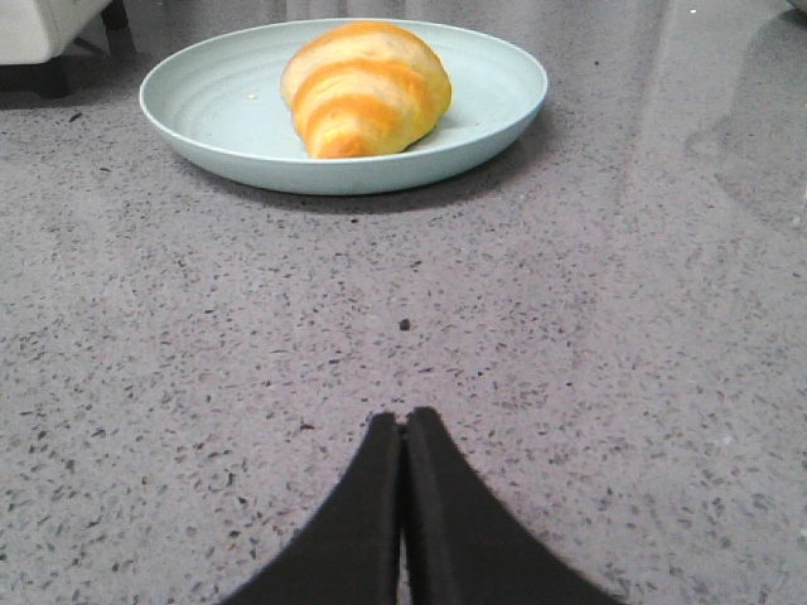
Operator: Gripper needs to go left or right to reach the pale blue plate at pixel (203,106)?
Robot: Going by the photo, left.
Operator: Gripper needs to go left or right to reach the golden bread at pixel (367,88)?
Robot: Going by the photo, left.
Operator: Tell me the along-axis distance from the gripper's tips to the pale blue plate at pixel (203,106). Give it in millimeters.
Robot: 255 mm along the approach axis.
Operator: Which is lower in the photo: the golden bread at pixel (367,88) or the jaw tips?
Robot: The jaw tips are lower in the photo.
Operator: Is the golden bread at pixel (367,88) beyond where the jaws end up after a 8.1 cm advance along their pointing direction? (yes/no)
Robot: yes
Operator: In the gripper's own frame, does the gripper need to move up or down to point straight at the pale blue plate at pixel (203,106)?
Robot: Shift up.
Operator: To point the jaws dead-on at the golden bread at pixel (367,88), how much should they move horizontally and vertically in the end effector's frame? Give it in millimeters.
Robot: Move 16 mm to the left and 58 mm up.
